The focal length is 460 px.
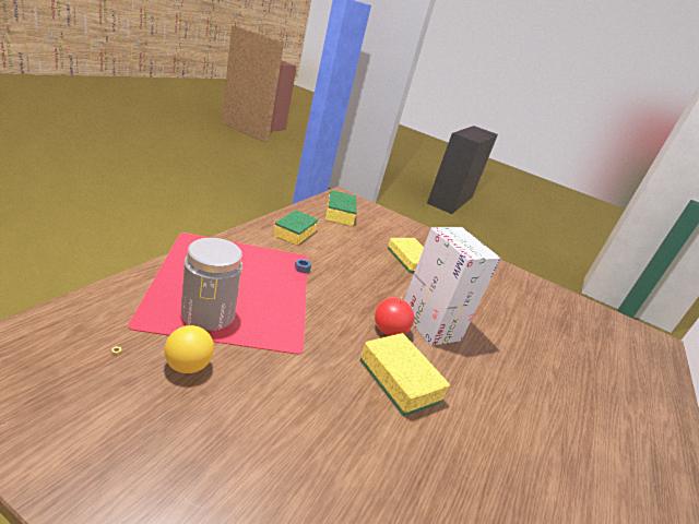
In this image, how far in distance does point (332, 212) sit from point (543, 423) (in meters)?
0.591

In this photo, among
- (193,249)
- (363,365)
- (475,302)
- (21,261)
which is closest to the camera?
(193,249)

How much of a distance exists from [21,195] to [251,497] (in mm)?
2128

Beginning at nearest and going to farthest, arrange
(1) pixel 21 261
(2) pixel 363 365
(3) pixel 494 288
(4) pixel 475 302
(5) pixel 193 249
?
(5) pixel 193 249 → (2) pixel 363 365 → (4) pixel 475 302 → (3) pixel 494 288 → (1) pixel 21 261

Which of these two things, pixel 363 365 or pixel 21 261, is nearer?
pixel 363 365

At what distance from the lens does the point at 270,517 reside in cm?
43.4

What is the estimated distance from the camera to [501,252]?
277.5 cm

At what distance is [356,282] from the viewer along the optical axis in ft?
2.735

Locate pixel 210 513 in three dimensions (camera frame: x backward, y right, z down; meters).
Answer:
(-0.424, -0.129, 0.233)

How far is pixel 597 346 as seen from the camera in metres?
0.847

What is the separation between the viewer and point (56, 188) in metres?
2.139

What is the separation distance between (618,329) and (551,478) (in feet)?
1.613

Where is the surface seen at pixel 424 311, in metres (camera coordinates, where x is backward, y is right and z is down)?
(-0.735, 0.120, 0.080)

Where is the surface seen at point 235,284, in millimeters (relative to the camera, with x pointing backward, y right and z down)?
(-607, -151, 30)

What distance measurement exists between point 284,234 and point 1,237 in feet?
4.775

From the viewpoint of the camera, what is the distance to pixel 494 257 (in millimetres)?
674

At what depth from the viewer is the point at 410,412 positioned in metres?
0.586

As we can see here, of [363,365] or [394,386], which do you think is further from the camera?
[363,365]

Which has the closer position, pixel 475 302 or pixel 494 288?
pixel 475 302

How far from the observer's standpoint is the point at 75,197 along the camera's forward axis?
83.29 inches

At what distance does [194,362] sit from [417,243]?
57.1cm

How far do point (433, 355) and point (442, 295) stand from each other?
0.311ft

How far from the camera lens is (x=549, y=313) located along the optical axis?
909 millimetres
